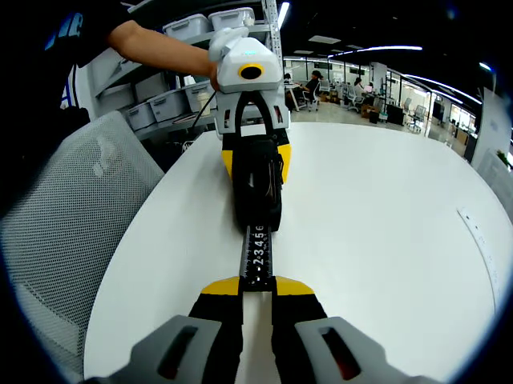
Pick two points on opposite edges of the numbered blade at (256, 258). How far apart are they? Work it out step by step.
True size ≈ 2.4 cm
Opposite edges: (241, 258), (271, 258)
Apparent size = 271 - 241 = 30 px
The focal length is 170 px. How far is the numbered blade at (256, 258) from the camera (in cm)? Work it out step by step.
Distance from the camera = focal length * true size / apparent size = 170 * 2.4 / 30 = 13.6 cm
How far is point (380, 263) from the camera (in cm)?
12.9
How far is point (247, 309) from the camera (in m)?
0.117
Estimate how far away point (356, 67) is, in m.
3.768
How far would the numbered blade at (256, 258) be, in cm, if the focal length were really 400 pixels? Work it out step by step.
Distance from the camera = focal length * true size / apparent size = 400 * 2.4 / 30 = 32.0 cm
